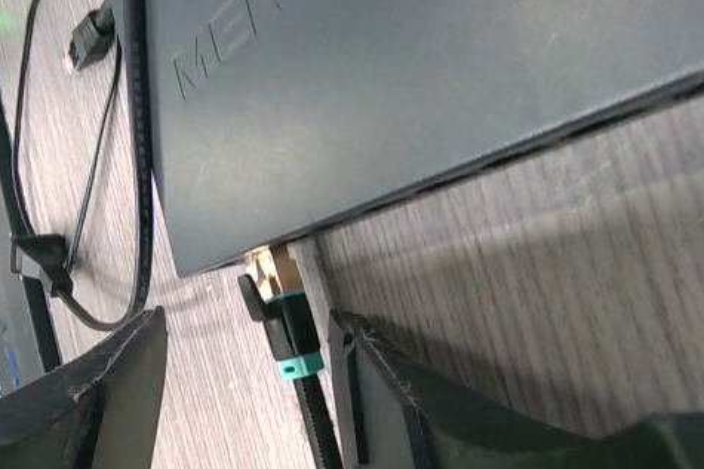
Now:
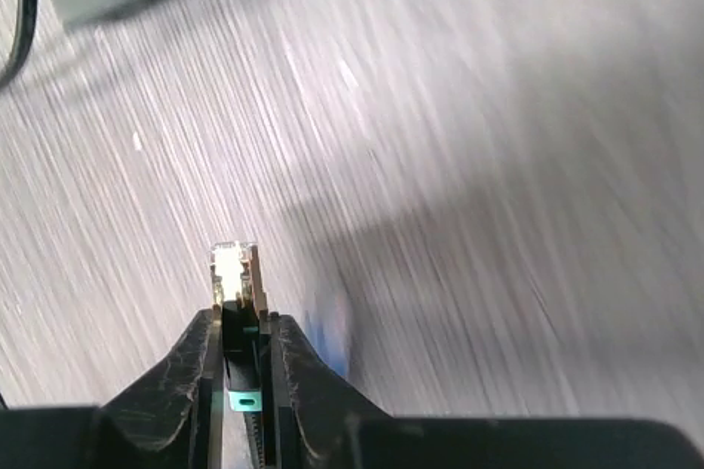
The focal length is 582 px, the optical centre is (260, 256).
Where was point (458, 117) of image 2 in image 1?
hidden
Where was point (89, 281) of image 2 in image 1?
out of view
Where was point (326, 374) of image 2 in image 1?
on the gripper
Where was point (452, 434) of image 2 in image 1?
on the gripper
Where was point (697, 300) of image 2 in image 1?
out of view
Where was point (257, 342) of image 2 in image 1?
moved
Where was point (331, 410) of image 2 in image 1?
on the gripper
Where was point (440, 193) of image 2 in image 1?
out of view
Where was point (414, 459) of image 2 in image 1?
on the gripper
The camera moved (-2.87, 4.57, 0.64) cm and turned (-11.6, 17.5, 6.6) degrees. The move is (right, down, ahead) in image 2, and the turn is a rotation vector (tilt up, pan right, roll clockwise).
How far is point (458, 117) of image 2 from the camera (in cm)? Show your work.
Match in image 1: hidden, so can't triangulate
Estimated depth ≈ 13.3 cm
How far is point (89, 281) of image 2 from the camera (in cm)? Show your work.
Match in image 1: out of view, so can't triangulate
Estimated depth ≈ 23.3 cm
